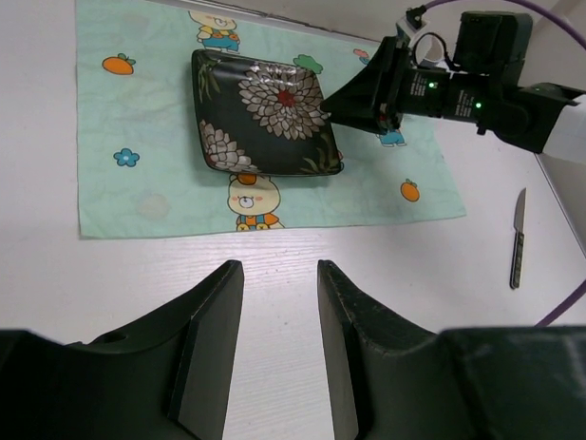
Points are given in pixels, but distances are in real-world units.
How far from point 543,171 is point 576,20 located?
0.315 meters

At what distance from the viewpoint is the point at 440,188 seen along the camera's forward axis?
0.617 m

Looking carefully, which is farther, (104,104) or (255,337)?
(104,104)

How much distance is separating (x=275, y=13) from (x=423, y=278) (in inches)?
20.00

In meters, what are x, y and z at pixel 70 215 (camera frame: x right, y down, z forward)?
(-0.227, -0.005, 0.376)

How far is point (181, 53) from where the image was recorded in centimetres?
51.8

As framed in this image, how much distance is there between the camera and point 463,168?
66.6 cm

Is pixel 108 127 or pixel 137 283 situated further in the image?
pixel 108 127

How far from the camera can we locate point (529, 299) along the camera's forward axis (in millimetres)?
595

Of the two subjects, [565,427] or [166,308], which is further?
[166,308]

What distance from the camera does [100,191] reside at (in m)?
0.397

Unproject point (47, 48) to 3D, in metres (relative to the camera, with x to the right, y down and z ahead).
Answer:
(-0.293, -0.204, 0.442)

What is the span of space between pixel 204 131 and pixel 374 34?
473 millimetres

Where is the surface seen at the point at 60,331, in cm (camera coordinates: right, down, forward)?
(-21.1, 10.1, 33.2)

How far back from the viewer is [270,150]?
1.634 feet

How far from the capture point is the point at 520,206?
68.7 centimetres

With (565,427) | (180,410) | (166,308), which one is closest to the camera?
(565,427)

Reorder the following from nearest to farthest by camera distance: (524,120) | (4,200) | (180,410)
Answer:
1. (180,410)
2. (4,200)
3. (524,120)

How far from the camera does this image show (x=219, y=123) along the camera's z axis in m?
0.484

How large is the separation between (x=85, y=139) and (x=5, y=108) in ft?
0.269

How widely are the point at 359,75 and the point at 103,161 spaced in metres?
0.327

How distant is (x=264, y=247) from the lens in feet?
1.468

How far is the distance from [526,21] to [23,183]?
544mm
